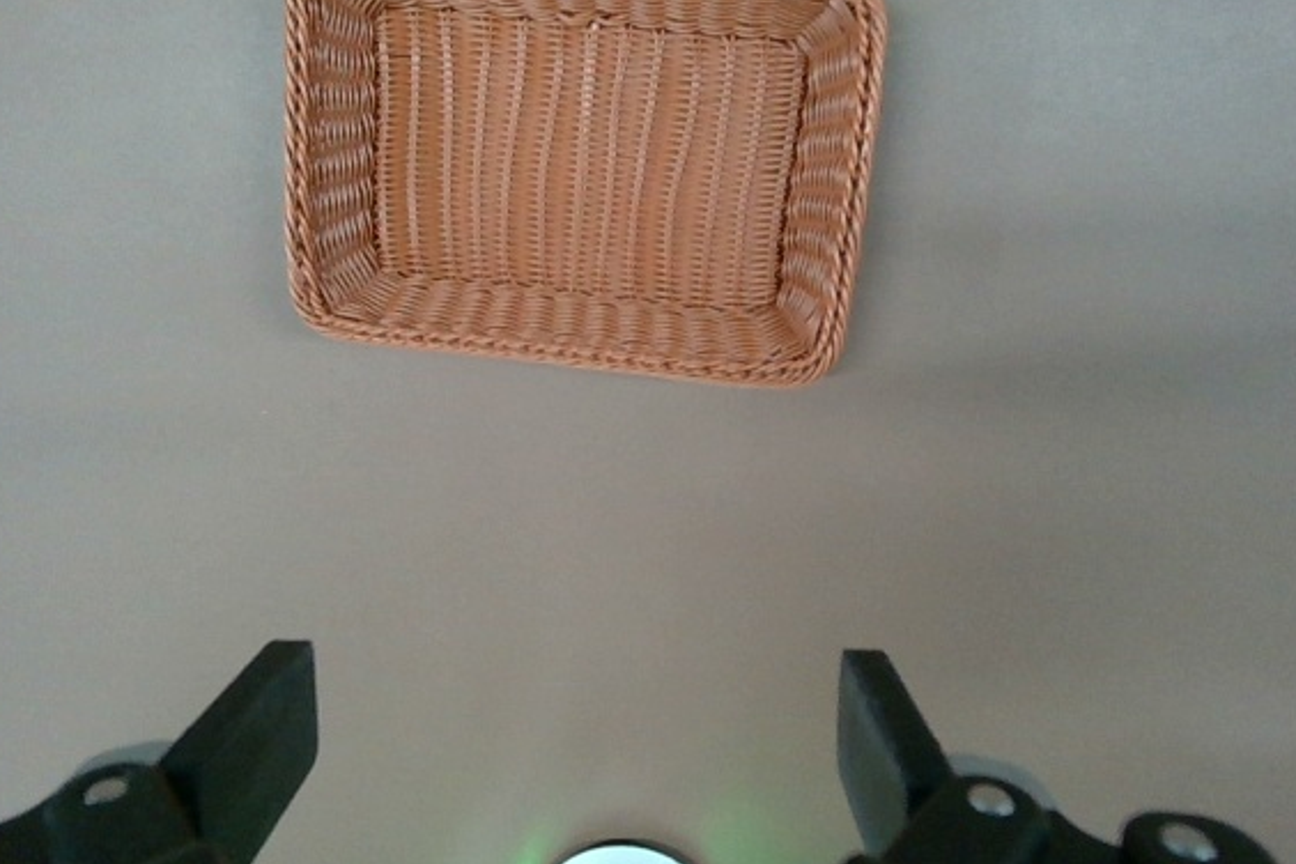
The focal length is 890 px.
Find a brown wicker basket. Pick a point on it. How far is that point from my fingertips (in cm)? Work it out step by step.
Where the fingertips would meet: at (578, 698), depth ~ 16.4 cm
Brown wicker basket: at (573, 150), depth ~ 57.7 cm
Ahead = object depth - fingertip depth = 57.7 - 16.4 = 41.3 cm
Right of the fingertips ~ -2.9 cm
Down from the fingertips ~ -19.9 cm
Straight-line distance = sqrt(ahead**2 + right**2 + down**2) = sqrt(41.3**2 + (-2.9)**2 + (-19.9)**2) = 45.9 cm
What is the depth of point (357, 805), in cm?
71.0
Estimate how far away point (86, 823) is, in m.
0.10
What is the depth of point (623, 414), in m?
0.62
